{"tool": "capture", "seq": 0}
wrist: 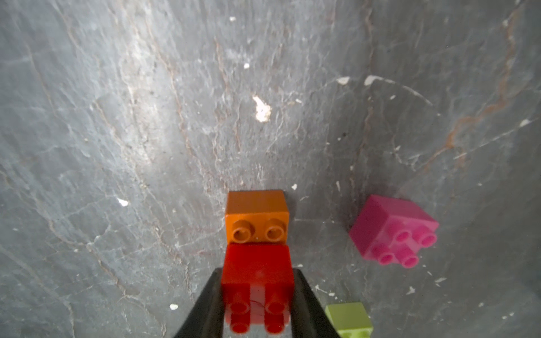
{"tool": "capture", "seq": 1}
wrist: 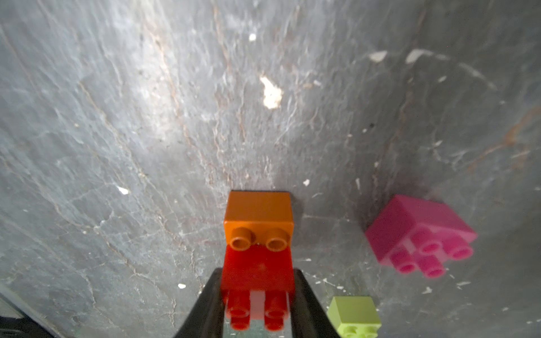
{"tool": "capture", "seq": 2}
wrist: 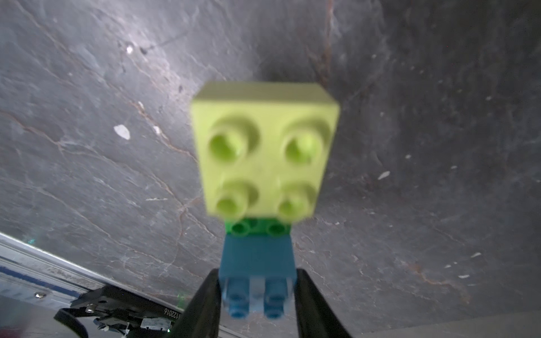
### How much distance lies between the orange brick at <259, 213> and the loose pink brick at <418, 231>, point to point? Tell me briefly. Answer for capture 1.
It comes to 74 millimetres.

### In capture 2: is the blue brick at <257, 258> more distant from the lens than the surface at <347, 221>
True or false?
false

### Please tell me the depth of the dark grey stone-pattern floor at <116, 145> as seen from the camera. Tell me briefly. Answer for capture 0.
That's 92 millimetres.

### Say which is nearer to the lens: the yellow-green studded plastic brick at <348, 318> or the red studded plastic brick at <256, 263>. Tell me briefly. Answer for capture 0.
The red studded plastic brick is nearer the lens.

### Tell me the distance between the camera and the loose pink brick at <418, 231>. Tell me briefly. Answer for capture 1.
I'd say 88 millimetres.

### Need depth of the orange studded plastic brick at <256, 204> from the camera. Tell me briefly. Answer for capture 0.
Estimated at 96 millimetres.

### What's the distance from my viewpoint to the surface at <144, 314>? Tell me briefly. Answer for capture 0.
Roughly 156 millimetres.

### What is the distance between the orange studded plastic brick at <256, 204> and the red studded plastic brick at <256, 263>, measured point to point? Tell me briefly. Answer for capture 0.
I'd say 25 millimetres.

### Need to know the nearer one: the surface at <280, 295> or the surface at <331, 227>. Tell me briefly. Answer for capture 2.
The closer one is the surface at <280, 295>.

